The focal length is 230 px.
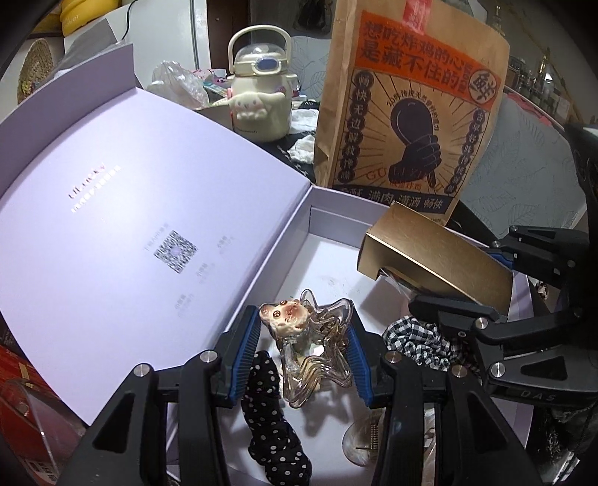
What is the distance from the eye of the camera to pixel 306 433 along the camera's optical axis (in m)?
0.114

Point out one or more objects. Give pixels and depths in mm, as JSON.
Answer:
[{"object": "lavender box", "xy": [337, 212], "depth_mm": 193}]

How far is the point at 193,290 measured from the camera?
0.108 m

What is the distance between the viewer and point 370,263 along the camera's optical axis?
0.437 ft

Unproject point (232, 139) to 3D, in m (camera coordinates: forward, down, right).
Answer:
(0.167, -0.084, -0.053)

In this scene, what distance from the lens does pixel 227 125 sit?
0.217m

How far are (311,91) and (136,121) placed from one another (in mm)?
579

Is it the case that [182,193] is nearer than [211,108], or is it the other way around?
[182,193]

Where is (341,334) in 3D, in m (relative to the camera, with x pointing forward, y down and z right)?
(0.103, 0.043, 0.021)

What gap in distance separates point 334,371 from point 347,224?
0.127 meters

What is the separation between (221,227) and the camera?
0.131 meters

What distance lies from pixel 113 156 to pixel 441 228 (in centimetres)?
22.6

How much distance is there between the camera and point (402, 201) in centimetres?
20.7

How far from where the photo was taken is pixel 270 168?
0.556ft

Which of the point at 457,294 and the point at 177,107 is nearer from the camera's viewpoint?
the point at 457,294

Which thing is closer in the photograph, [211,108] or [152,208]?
[152,208]

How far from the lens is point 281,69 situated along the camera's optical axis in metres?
0.252

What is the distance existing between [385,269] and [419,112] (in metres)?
0.128
